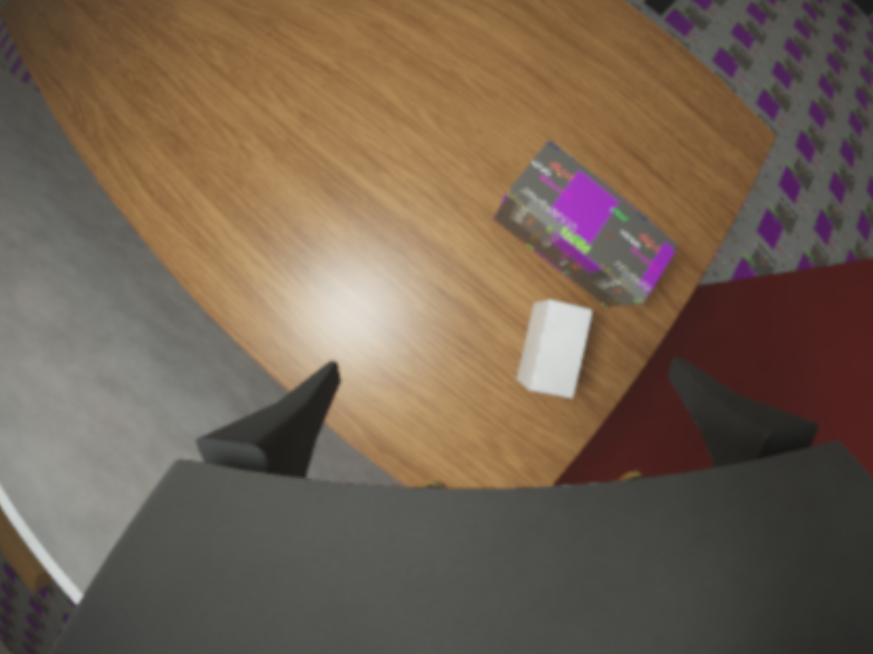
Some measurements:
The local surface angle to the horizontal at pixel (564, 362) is 0 deg.
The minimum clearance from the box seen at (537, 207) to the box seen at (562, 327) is 3.2 centimetres.
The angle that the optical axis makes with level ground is 89 deg.
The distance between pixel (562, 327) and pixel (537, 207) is 12.4 centimetres.
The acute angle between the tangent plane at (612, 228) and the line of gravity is 90 deg.
